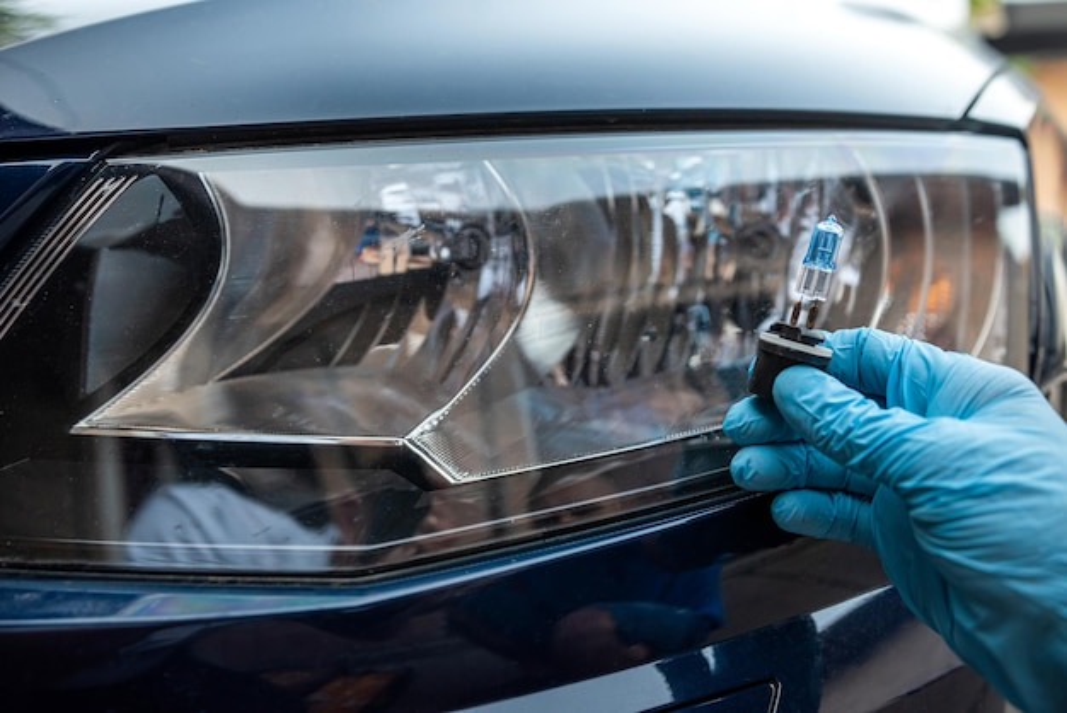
**will need to grip the blue tinted bulb glass at pixel column 820, row 260, how wide is it**
In reality, the blue tinted bulb glass at pixel column 820, row 260 is 12 mm wide.

**Please estimate the real-world length of the blue tinted bulb glass at pixel column 820, row 260, taking its longest visible dimension.**
In the real world, the longest dimension of the blue tinted bulb glass at pixel column 820, row 260 is about 33 mm.

